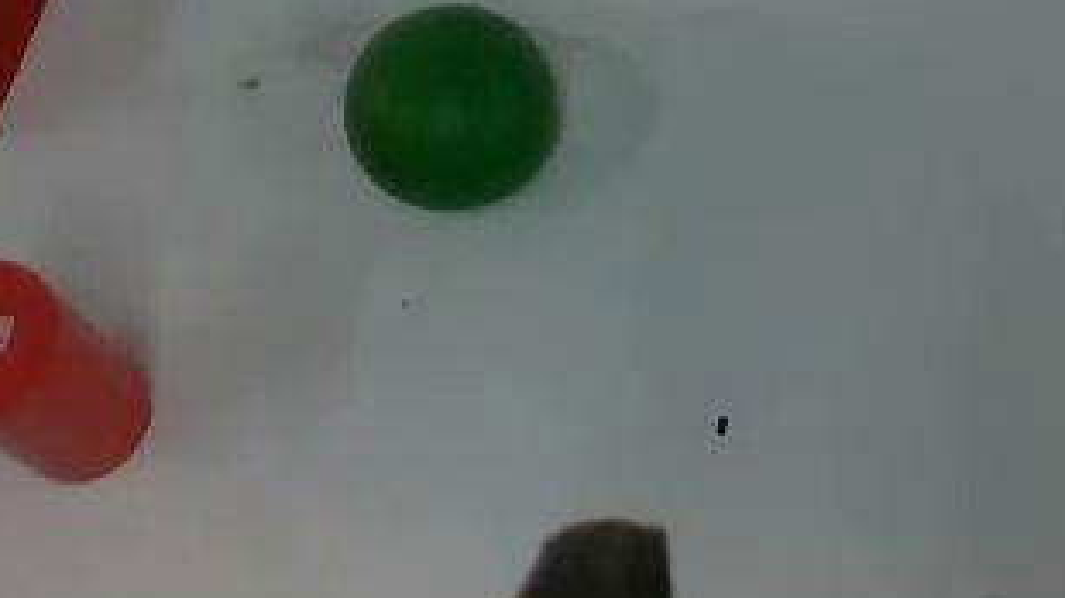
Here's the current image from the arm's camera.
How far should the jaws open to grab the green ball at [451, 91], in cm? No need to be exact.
Approx. 4 cm

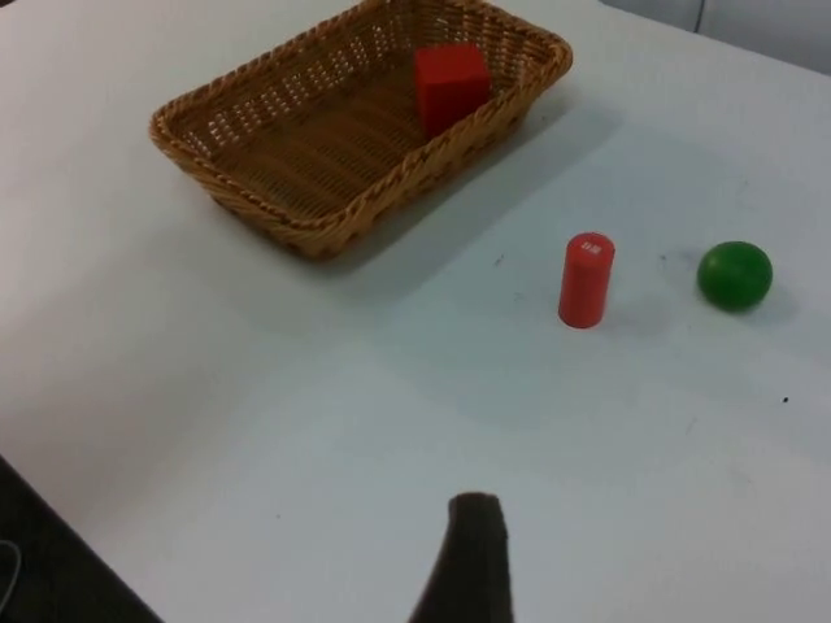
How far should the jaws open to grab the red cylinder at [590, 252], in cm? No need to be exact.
Approx. 3 cm

